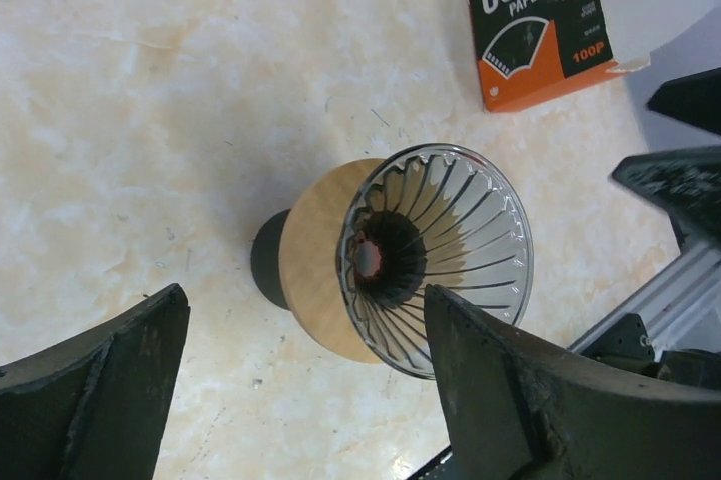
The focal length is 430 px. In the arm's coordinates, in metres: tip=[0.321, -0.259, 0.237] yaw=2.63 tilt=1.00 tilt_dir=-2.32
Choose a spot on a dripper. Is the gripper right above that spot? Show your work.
Dripper: pixel (302, 294)
Going straight down, the gripper lands at: (214, 286)
Error right in the image ~ 0.028 m
Error up in the image ~ -0.003 m
Image right, in the arm's axes = (cos(yaw), sin(yaw)) = (cos(2.63), sin(2.63)) = (-0.872, 0.490)
Image up, in the arm's axes = (-sin(yaw), cos(yaw)) = (-0.490, -0.872)
Move = error right * image right + error up * image up = 0.028 * (-0.872, 0.490) + (-0.003) * (-0.490, -0.872) = (-0.023, 0.016) m
Target = tip + move = (0.321, -0.259) + (-0.023, 0.016) = (0.298, -0.243) m
Length of the move = sqrt((-0.023)**2 + 0.016**2) = 0.028 m
Lined up (within 0.02 m)? 0.028 >= 0.02, so no
